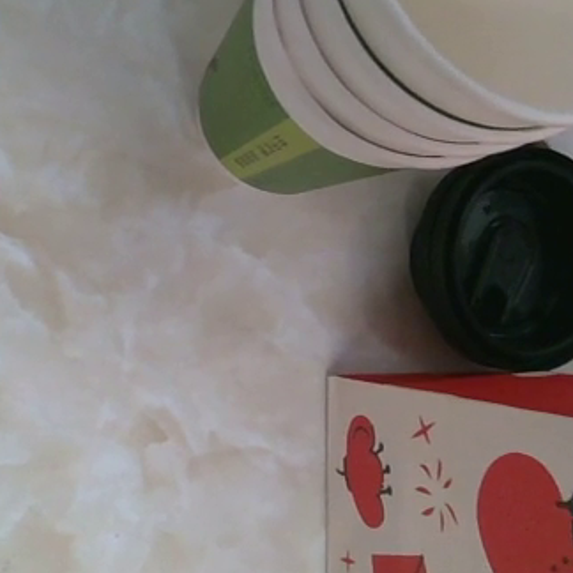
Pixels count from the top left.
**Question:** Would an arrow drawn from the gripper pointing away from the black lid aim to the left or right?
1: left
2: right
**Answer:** 1

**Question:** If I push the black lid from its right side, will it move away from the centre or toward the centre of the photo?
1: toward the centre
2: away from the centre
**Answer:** 1

